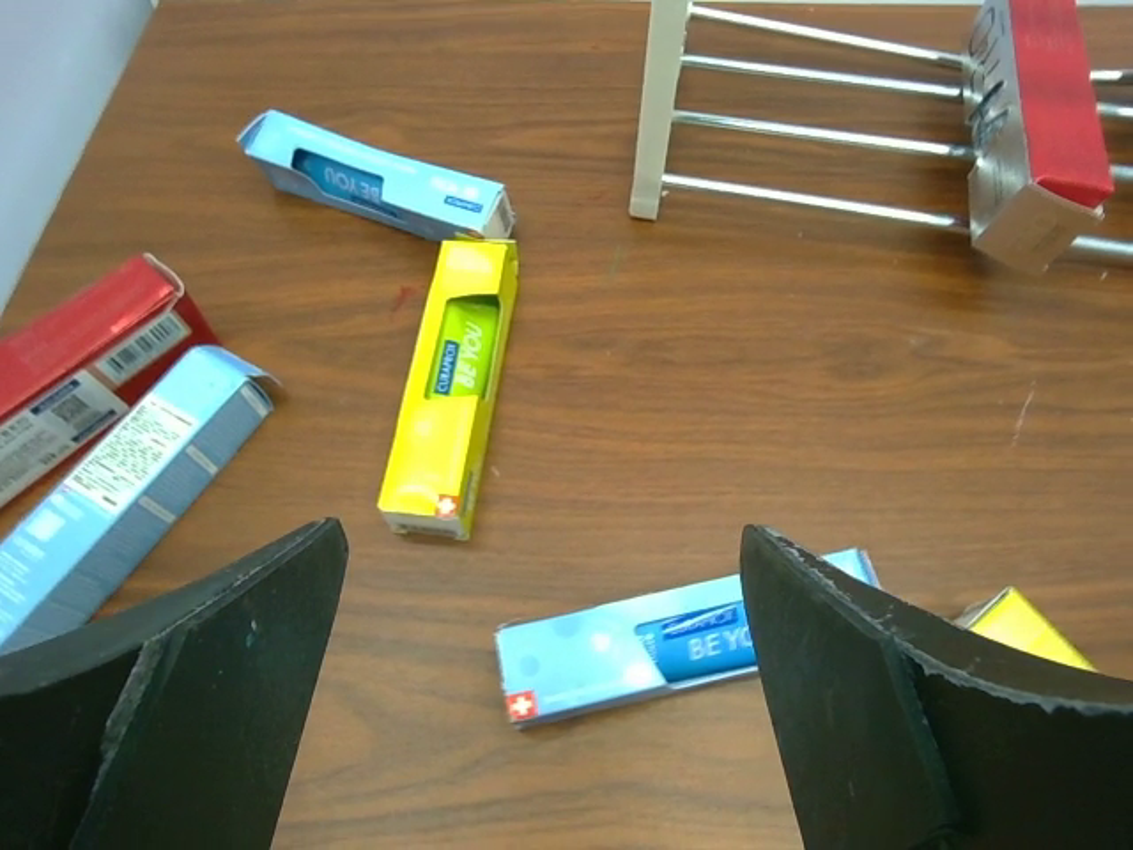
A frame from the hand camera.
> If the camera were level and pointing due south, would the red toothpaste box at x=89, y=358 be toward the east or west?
east
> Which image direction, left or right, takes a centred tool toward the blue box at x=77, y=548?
left
